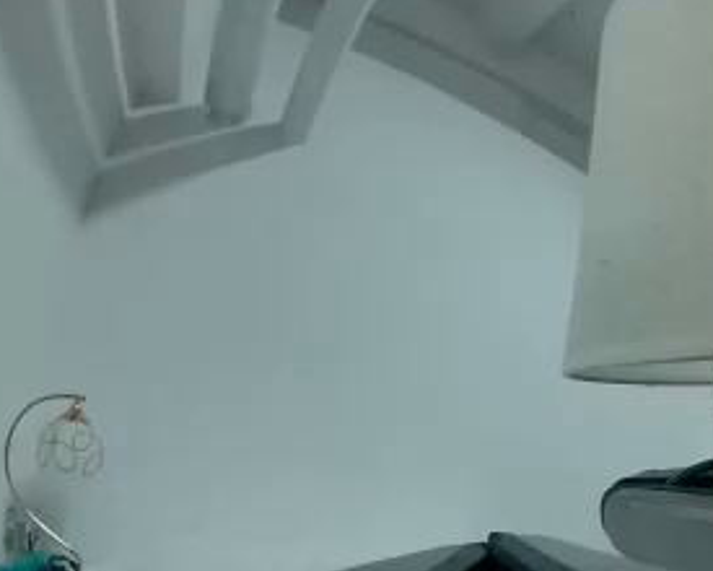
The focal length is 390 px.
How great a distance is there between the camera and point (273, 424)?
1032mm

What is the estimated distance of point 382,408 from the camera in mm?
1124

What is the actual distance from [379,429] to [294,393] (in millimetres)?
264

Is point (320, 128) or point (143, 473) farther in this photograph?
point (320, 128)

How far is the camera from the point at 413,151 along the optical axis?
1411mm

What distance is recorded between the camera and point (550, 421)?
1.29 m

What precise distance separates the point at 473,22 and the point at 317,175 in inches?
58.89

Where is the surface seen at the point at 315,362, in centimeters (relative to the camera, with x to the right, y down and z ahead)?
(-11.9, 20.8, 110.9)

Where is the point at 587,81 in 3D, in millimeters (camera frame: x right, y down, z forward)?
(1423, -1445, 2212)

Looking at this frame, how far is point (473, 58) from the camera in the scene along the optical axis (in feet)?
6.21

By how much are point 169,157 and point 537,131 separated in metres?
1.74

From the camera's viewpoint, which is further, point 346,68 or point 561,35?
point 561,35

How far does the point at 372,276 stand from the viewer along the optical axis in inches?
48.45

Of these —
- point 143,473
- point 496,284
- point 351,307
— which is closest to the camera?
point 143,473

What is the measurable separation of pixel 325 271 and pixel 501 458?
33.27 inches

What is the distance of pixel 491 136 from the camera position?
157.1 cm

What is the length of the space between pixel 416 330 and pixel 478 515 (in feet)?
2.13

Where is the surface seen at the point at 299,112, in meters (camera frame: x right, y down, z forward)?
(-0.183, -0.502, 1.178)

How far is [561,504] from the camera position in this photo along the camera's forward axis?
119.4cm

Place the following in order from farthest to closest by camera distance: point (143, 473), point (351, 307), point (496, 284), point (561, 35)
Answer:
point (561, 35), point (496, 284), point (351, 307), point (143, 473)

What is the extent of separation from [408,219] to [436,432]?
0.70 metres

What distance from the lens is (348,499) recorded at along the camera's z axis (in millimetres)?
1021

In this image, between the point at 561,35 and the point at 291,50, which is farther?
the point at 561,35
